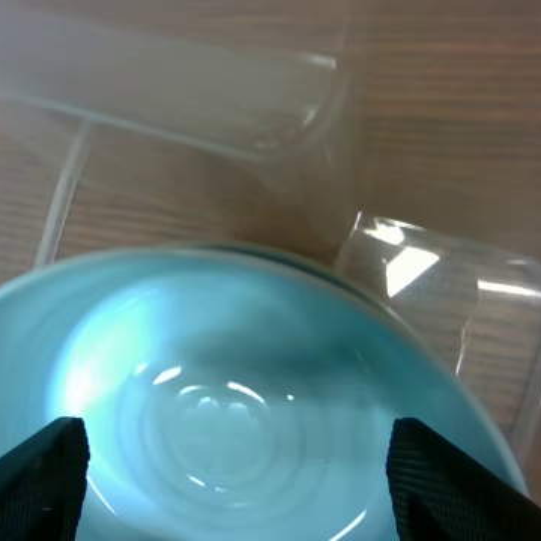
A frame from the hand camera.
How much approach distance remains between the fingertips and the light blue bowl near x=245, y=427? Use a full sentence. Moving straight along its axis, the tool tip reaches the level of the light blue bowl near x=245, y=427 after 3 cm.
